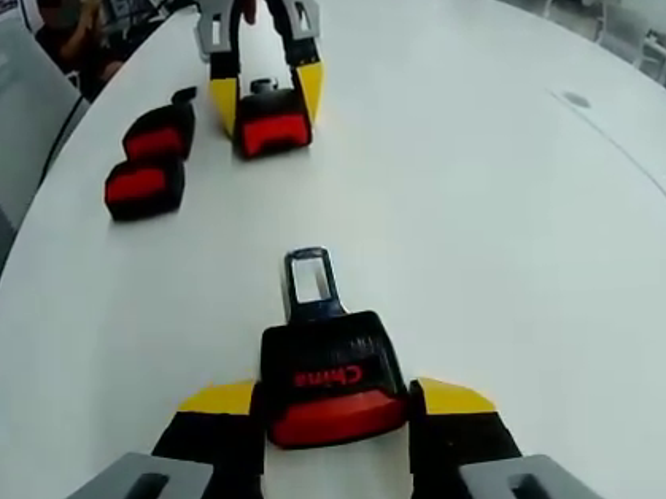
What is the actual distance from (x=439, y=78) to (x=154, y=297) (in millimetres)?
338

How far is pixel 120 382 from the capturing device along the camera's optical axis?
126 mm

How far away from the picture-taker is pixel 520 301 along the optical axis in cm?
14.7

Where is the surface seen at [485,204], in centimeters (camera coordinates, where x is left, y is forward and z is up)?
(-9.4, 19.1, 2.7)

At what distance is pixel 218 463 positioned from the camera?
0.202 feet

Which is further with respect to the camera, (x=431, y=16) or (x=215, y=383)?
(x=431, y=16)

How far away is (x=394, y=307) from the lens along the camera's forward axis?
150 millimetres

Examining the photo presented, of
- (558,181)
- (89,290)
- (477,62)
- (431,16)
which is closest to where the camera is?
(89,290)

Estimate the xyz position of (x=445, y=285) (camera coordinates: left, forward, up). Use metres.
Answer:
(-0.055, 0.156, -0.017)

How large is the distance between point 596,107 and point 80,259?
55.0 centimetres

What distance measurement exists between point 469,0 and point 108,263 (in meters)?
1.19

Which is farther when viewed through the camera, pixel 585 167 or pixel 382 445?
pixel 585 167

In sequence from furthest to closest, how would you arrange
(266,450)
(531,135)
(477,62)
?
(477,62) > (531,135) > (266,450)

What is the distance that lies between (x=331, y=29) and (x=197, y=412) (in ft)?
1.84

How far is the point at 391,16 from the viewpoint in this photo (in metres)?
0.54

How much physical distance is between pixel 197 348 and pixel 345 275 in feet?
0.26

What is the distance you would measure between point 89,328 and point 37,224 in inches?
5.65

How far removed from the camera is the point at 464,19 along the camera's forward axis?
0.56 m

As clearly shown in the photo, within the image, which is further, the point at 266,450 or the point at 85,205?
the point at 85,205

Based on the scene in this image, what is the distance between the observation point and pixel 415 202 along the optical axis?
193mm

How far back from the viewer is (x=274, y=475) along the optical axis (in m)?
0.10

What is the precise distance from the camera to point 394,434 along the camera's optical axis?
4.48 inches

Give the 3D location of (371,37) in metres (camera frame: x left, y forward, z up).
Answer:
(-0.059, 0.428, 0.316)
